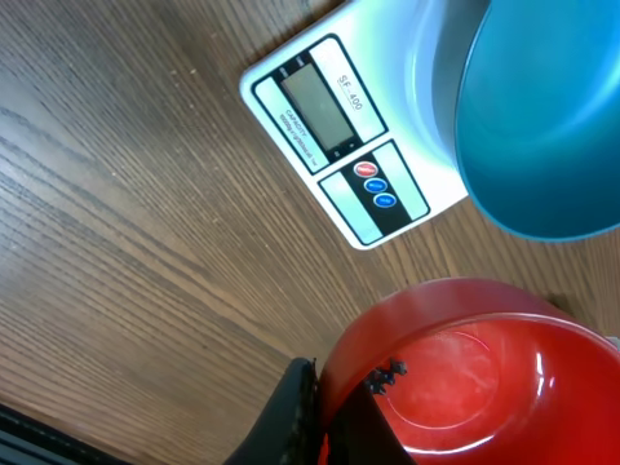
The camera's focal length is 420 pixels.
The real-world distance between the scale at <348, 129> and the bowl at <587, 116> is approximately 14.8 cm.
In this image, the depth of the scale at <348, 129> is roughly 25.2 cm.
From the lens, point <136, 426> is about 39.1 cm away.
